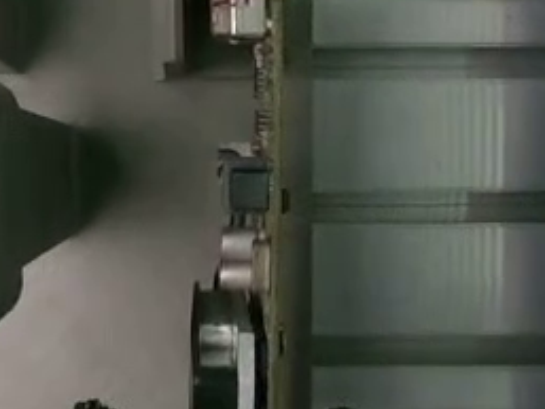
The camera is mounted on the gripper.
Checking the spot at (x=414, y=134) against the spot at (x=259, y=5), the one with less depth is the spot at (x=259, y=5).
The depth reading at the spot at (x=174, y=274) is 22.6 centimetres.
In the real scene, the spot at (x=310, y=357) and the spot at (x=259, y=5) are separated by 11.9 centimetres, point to point.
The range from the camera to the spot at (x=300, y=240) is 23.2 centimetres.
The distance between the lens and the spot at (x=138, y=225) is 22.4 centimetres.
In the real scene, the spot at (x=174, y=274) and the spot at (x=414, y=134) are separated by 7.6 centimetres, point to point.
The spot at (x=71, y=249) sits 22.2 centimetres from the camera.
